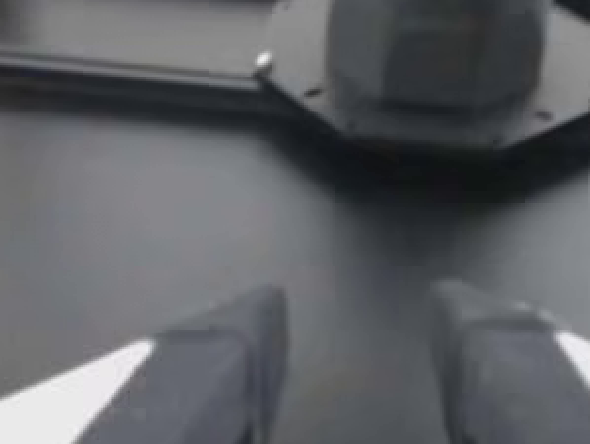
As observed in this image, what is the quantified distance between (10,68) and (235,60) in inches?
5.36

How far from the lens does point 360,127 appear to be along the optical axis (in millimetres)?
677

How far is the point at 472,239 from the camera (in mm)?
632

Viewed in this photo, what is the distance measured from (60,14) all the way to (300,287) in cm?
32.7

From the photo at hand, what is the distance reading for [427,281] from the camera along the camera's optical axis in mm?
602

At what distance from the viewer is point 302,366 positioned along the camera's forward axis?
21.56 inches

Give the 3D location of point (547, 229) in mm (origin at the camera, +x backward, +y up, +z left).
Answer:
(-642, -4, -129)

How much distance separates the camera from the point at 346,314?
0.578m

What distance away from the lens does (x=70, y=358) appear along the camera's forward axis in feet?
1.801

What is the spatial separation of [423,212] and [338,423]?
0.166 meters

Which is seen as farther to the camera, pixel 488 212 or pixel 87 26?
pixel 87 26

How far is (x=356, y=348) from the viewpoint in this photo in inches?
22.01

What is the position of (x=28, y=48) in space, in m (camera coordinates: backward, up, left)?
(-0.794, 0.107, 0.165)

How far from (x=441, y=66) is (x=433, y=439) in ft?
0.782

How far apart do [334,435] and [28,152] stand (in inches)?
10.64

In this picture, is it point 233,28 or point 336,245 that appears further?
point 233,28

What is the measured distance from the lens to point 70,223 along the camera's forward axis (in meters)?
0.635

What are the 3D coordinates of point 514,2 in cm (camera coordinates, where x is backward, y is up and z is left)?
(-66.3, 11.4, -11.4)

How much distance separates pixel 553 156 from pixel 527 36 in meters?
0.069

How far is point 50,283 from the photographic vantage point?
1.949 feet
